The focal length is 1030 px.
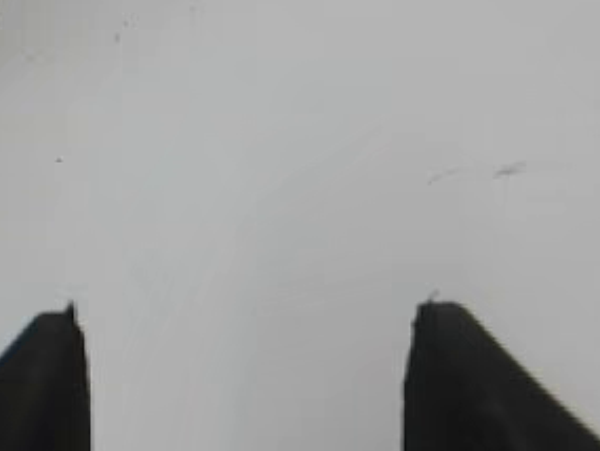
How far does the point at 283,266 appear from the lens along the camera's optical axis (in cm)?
35.7

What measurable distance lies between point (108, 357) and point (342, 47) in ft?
0.505

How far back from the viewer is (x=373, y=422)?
329 mm

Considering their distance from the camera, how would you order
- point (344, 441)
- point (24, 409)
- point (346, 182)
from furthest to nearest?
point (346, 182)
point (344, 441)
point (24, 409)

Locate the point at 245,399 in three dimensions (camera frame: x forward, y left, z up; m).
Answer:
(0.333, 0.018, -0.055)

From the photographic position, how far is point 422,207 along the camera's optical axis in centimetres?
37.0

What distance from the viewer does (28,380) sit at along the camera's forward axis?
3.86 inches

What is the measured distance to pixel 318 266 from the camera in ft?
1.171

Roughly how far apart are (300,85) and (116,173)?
0.079 meters

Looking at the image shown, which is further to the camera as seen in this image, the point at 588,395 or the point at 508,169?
the point at 508,169

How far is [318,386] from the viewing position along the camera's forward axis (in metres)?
0.335

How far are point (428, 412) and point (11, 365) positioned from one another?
4.3 centimetres

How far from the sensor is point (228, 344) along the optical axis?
342 mm

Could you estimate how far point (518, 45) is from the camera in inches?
16.03

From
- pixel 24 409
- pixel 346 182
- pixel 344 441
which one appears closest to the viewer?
pixel 24 409

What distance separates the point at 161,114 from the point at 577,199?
15.6 centimetres

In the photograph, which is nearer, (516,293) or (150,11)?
(516,293)

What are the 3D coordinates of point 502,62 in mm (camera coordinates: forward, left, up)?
(403, -79, 64)

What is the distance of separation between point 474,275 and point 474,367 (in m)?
0.257

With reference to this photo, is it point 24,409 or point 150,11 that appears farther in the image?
point 150,11

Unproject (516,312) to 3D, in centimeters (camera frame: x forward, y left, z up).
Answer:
(34.9, -7.2, -2.9)

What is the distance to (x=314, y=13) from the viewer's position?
41.5 centimetres

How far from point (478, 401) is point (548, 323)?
0.259 metres
